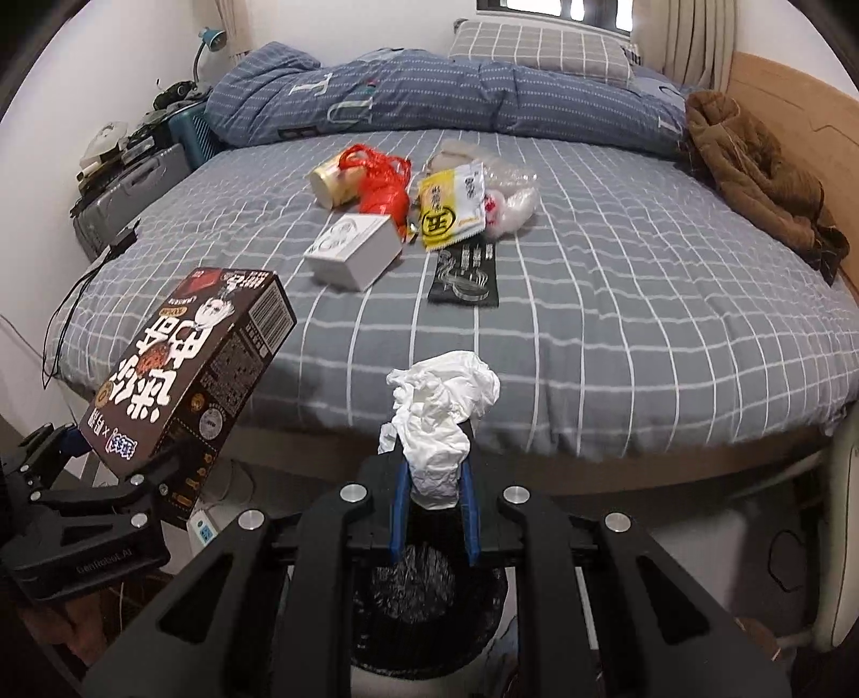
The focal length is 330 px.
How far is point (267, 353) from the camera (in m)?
0.188
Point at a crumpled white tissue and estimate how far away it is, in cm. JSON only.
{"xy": [438, 414], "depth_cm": 11.0}
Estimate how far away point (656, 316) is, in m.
0.280
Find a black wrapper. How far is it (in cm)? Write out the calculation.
Pixel: (466, 274)
Opposite edges: (435, 271), (495, 271)
Span in the image = 495 − 435 = 60 px
Actual span ≈ 5.8 cm
Depth = focal length × actual span / span in the image = 330 × 5.8 / 60 = 31.9 cm
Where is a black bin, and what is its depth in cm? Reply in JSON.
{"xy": [424, 607], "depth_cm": 48.6}
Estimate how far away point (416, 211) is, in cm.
37.3
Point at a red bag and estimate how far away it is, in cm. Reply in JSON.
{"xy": [384, 186], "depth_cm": 36.1}
